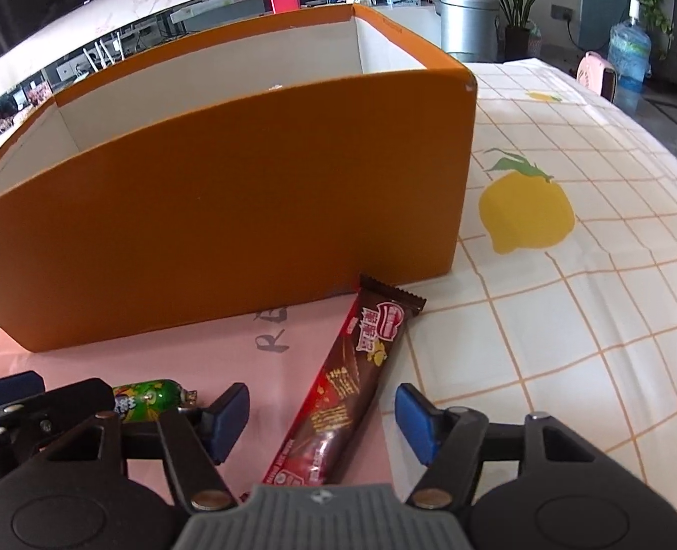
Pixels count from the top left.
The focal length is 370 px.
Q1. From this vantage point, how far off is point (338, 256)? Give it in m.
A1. Around 0.18 m.

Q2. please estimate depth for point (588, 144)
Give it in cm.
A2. Around 29 cm.

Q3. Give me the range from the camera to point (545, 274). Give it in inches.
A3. Around 8 in.

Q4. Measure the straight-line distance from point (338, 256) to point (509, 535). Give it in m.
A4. Around 0.14 m.

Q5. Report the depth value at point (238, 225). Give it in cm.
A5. Around 15 cm.

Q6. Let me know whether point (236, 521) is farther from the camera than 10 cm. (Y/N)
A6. N.

